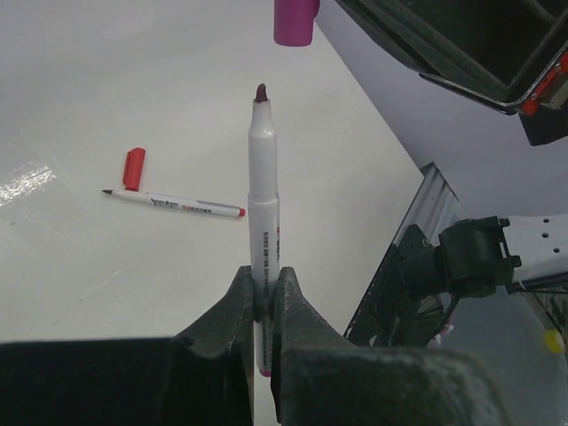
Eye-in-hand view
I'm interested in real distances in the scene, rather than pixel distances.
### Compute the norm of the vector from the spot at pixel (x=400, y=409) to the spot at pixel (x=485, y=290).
43.0 cm

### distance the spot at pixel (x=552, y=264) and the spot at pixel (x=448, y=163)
34.9 cm

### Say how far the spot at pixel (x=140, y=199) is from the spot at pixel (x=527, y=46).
28.5 cm

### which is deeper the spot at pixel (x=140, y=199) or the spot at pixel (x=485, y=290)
The spot at pixel (x=485, y=290)

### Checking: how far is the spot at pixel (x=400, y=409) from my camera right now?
3.5 cm

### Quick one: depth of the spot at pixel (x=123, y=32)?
35.3 cm

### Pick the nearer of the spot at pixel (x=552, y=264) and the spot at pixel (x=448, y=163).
The spot at pixel (x=552, y=264)

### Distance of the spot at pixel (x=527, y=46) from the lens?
10.2 cm

